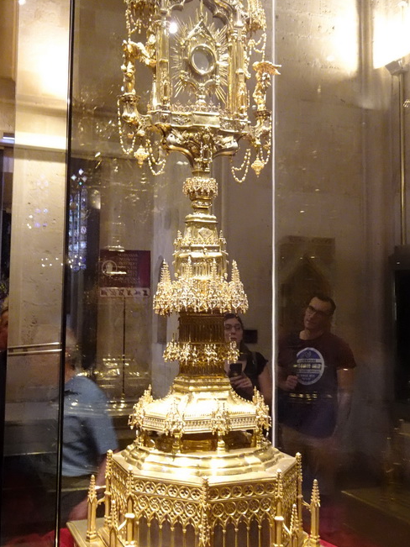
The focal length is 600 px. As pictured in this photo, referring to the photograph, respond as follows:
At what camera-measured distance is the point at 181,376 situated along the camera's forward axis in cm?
287

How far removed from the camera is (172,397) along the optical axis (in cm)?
283

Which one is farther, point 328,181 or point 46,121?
point 328,181

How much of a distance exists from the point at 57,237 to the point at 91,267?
135 centimetres

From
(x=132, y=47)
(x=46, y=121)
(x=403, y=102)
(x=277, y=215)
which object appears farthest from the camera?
(x=277, y=215)

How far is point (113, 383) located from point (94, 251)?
2.69 feet

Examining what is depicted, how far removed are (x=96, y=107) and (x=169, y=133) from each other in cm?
94

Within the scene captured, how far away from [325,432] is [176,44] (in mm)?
2518

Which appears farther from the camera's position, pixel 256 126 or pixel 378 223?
pixel 378 223

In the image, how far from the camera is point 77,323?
10.8ft

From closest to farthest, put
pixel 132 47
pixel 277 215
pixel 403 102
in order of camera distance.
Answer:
pixel 132 47 → pixel 403 102 → pixel 277 215

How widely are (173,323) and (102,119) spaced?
133 cm

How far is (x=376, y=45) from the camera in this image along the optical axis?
3749 millimetres

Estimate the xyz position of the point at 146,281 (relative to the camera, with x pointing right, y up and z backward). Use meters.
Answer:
(-0.37, -0.05, -3.72)

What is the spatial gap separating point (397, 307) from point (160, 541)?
188 centimetres

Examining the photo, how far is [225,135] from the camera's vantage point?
2886 millimetres

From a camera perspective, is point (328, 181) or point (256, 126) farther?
point (328, 181)

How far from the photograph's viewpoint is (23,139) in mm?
3149

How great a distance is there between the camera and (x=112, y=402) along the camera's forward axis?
12.0 feet

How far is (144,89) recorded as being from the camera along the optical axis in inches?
146

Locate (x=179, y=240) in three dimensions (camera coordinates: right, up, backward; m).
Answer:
(-0.12, 0.16, -2.86)

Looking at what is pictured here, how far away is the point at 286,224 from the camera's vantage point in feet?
13.6

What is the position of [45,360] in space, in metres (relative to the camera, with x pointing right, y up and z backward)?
(-0.61, -0.34, -2.29)
